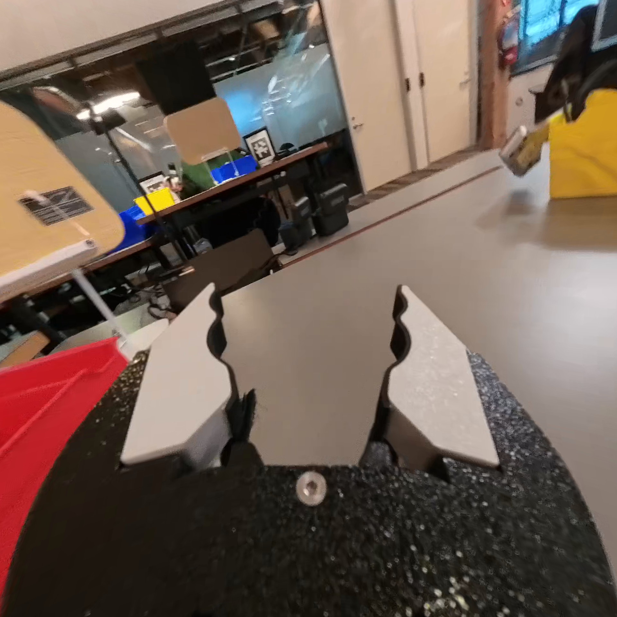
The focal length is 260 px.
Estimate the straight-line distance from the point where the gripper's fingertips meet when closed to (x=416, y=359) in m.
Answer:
0.083

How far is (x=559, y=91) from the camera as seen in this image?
143.1 centimetres

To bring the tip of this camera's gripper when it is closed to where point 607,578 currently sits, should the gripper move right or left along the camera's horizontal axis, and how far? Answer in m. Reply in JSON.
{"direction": "right", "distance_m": 0.049}

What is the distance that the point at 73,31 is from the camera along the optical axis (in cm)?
251.4

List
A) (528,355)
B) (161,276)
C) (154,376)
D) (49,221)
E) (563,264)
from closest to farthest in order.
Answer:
(154,376)
(528,355)
(563,264)
(49,221)
(161,276)

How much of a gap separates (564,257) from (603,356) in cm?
14.2

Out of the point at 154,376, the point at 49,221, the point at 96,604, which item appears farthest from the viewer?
the point at 49,221

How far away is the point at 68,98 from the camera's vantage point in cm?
283.3

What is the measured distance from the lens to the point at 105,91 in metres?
2.899

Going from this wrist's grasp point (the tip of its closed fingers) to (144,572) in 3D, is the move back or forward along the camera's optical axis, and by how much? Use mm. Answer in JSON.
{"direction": "back", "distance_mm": 112}

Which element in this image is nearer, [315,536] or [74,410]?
[315,536]

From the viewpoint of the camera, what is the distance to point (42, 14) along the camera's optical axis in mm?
2410

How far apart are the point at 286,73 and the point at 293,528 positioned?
4.369m

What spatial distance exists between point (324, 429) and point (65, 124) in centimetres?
441.1

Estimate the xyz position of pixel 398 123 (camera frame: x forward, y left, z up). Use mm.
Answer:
(3903, -1364, 2784)

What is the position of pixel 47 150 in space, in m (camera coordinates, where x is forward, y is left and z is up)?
(0.376, 0.380, 0.229)

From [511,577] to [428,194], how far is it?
67.2cm

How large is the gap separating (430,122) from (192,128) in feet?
13.474

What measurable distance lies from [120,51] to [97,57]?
0.772ft

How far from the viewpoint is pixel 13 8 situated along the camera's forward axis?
7.693ft

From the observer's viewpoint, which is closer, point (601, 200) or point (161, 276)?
point (601, 200)

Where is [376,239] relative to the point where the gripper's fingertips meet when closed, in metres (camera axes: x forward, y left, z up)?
(0.323, -0.125, 0.111)

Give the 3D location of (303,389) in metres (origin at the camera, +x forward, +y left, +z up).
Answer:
(0.237, 0.005, -0.075)

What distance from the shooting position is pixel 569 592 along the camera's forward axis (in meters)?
0.041

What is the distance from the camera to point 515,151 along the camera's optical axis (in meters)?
0.393

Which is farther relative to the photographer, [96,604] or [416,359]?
[416,359]

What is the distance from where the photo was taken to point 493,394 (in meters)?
0.073
